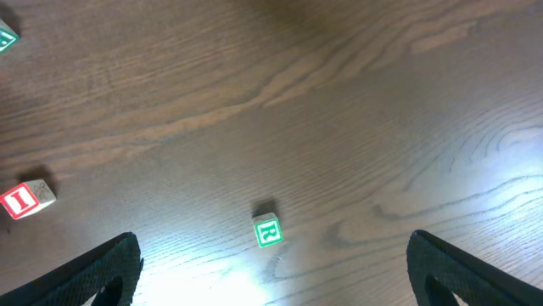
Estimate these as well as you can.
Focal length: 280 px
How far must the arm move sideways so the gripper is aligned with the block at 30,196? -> 25.7 cm to the left, roughly.
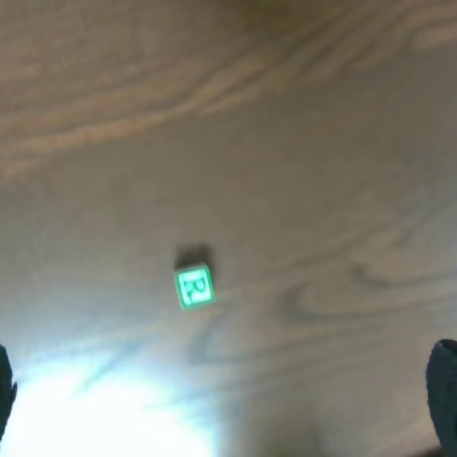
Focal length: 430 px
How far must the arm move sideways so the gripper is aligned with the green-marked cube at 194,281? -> 1.7 cm to the left, roughly.
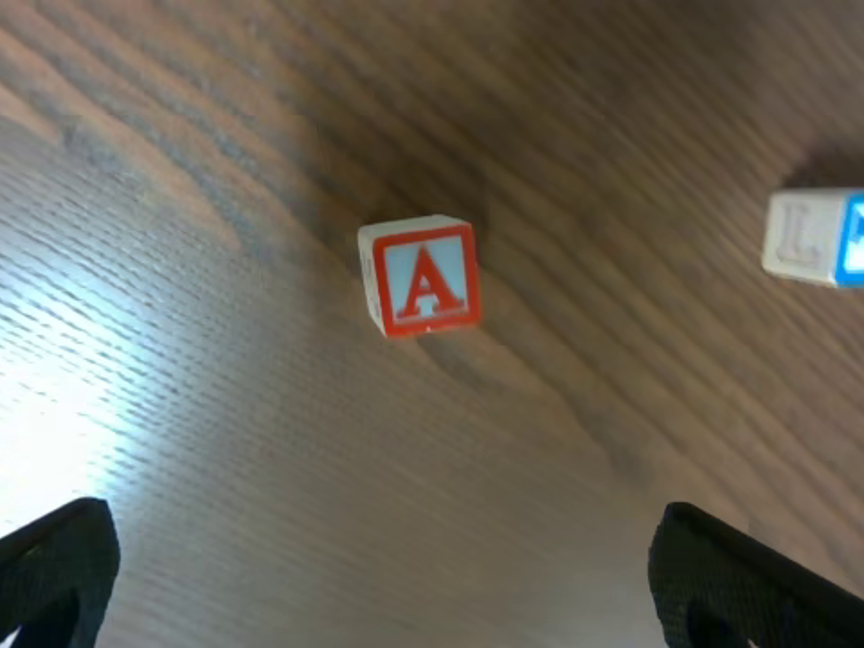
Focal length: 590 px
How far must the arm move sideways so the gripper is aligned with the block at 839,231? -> 15.0 cm to the right, roughly.
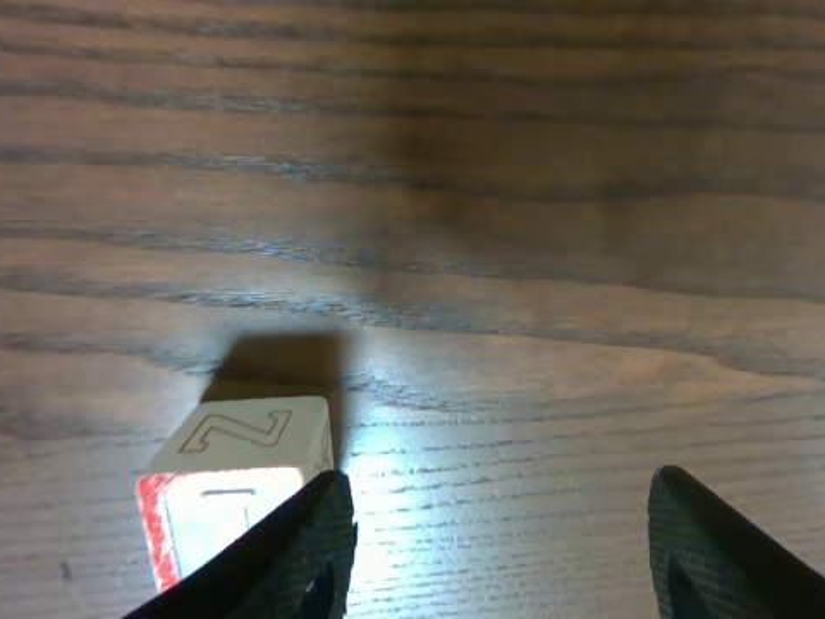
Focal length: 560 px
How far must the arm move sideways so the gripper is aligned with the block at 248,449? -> 4.9 cm to the left, roughly.
